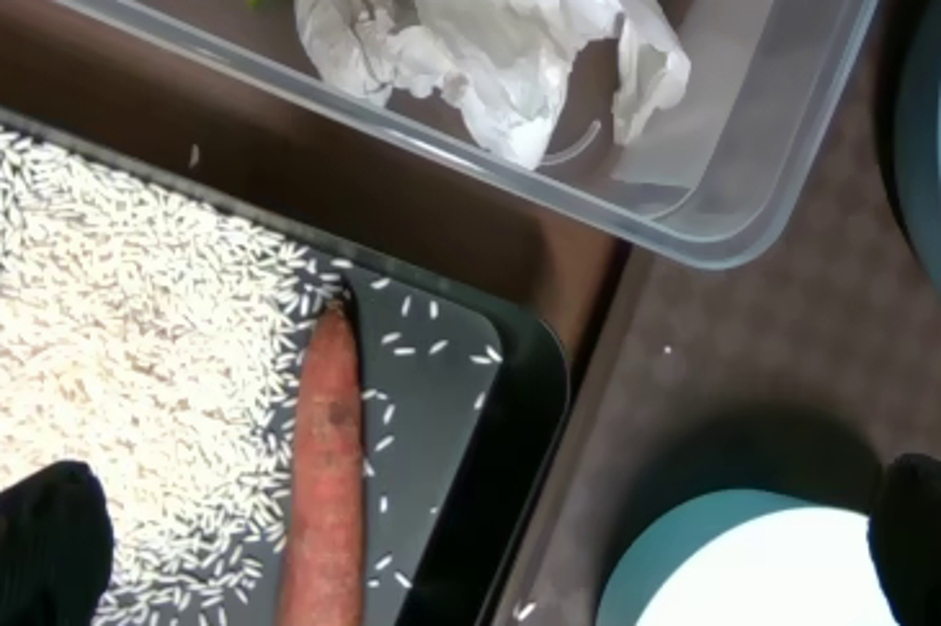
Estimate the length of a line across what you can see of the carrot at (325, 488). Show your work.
Actual size ≈ 2.1 cm
Edges: (291, 485), (361, 492)
Apparent size = √((361 − 291)² + (492 − 485)²) = 70 px
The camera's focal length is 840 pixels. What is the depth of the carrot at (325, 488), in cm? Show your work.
Distance = focal length × actual size / apparent size = 840 × 2.1 / 70 = 25.2 cm
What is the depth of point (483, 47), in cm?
22.3
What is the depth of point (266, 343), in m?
0.258
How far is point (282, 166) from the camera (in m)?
0.260
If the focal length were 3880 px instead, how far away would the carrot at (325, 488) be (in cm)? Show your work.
Distance = focal length × actual size / apparent size = 3880 × 2.1 / 70 = 116.4 cm
